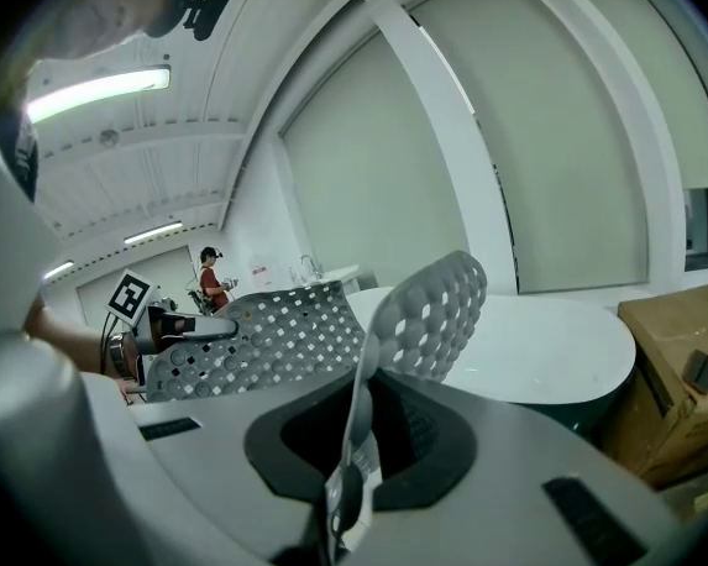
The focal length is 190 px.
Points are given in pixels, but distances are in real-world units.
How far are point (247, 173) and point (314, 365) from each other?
314.1cm

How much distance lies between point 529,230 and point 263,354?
47.59 inches

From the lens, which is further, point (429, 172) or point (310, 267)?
point (310, 267)

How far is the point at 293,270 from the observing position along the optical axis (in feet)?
6.709

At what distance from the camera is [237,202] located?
9.823 ft

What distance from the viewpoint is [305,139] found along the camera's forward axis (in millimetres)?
1576

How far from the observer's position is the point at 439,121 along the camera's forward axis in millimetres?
705

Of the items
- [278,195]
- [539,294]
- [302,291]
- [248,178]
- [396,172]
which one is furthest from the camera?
[248,178]

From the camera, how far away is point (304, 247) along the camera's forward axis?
1995 mm

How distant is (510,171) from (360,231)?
1.134 metres

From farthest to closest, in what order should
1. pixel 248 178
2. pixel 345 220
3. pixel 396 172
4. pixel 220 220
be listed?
pixel 220 220 → pixel 248 178 → pixel 345 220 → pixel 396 172

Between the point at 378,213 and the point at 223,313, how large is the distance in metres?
1.278

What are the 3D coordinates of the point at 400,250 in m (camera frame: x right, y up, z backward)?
(0.340, 0.239, -1.313)

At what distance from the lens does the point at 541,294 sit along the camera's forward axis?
2.472 feet

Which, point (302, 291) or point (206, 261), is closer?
point (302, 291)

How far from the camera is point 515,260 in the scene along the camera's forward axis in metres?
0.765

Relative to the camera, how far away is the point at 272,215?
2.179m

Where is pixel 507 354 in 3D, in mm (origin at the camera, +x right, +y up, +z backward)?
(759, -365, -729)

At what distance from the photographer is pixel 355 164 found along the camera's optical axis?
51.84 inches

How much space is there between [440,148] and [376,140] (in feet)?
1.592

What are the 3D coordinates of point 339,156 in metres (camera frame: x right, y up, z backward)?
(-0.140, 1.060, -1.387)

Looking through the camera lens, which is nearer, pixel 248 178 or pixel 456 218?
pixel 456 218

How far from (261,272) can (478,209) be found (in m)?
2.663
